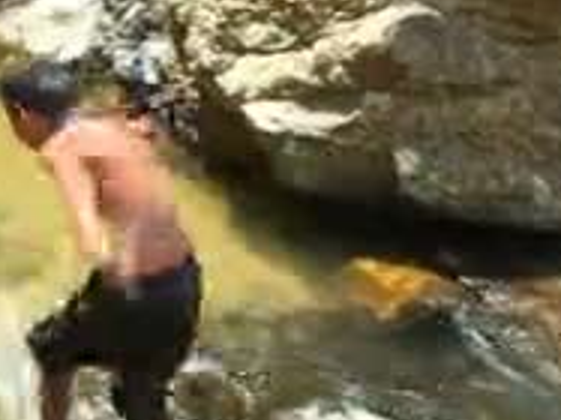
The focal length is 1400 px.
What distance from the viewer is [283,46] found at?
25.4 ft

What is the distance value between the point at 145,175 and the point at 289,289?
102 inches

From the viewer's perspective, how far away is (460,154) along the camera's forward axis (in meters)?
7.25

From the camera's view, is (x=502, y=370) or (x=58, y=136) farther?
(x=502, y=370)

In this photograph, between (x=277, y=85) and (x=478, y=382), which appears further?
(x=277, y=85)

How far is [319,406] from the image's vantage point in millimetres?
5731

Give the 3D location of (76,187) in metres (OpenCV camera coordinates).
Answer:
(-0.63, -0.07, 4.26)

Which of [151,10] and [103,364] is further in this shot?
[151,10]

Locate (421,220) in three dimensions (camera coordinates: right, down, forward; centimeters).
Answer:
(74, 5, 753)

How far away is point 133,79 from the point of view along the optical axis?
33.0 ft

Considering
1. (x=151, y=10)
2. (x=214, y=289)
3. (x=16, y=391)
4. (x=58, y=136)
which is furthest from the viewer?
(x=151, y=10)

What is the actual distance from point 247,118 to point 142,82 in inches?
98.7

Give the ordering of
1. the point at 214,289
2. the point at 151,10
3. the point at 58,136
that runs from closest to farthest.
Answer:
the point at 58,136 < the point at 214,289 < the point at 151,10

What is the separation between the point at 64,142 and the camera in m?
4.35

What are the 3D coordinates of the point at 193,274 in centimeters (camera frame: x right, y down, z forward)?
(-29, 21, 461)

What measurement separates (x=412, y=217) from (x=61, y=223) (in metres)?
1.98

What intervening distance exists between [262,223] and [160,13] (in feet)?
9.35

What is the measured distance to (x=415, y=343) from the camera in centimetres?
643

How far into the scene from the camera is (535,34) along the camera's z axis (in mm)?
7336

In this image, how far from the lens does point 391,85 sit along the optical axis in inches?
286

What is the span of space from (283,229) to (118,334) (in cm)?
319

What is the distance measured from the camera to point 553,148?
728cm

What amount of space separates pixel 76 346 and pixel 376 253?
2906 mm
